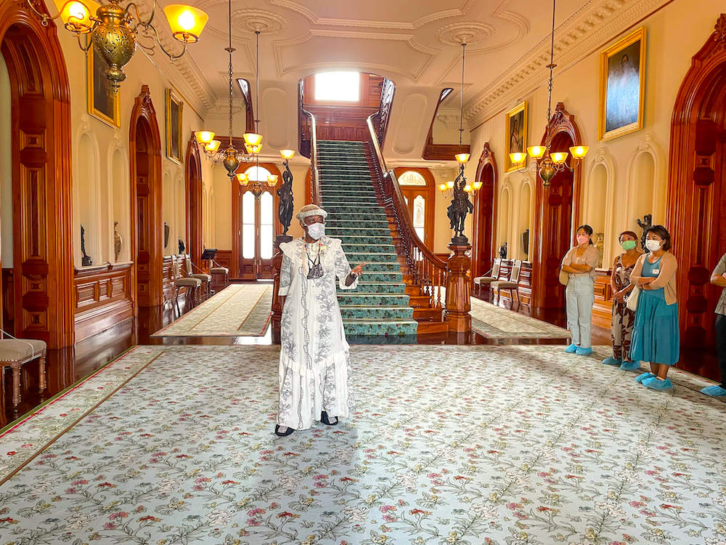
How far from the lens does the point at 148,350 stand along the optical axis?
6.79 m

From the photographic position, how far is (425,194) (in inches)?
778

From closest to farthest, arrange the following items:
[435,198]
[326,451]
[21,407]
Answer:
[326,451], [21,407], [435,198]

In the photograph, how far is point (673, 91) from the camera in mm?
7730

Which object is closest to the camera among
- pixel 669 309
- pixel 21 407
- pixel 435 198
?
pixel 21 407

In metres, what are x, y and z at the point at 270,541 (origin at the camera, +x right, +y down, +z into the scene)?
(-0.45, 1.32, 2.56)

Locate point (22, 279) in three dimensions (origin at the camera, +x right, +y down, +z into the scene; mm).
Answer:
(-4356, 88, 6672)

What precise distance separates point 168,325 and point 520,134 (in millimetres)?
9306

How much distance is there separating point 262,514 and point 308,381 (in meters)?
1.22

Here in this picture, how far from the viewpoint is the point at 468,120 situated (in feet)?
55.6

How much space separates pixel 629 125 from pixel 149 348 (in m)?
8.20

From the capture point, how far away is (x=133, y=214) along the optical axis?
9.69 meters

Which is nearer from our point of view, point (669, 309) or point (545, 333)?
point (669, 309)

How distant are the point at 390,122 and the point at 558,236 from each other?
6330 millimetres

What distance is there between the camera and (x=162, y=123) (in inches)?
452

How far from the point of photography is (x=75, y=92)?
7.21m

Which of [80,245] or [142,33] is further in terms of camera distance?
[142,33]

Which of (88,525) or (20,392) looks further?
(20,392)

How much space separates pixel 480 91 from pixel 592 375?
35.4 feet

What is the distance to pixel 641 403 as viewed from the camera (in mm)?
4844

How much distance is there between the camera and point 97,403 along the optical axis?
15.0ft

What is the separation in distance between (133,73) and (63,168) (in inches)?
139

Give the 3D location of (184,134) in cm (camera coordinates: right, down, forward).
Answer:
(-472, -366, 1380)
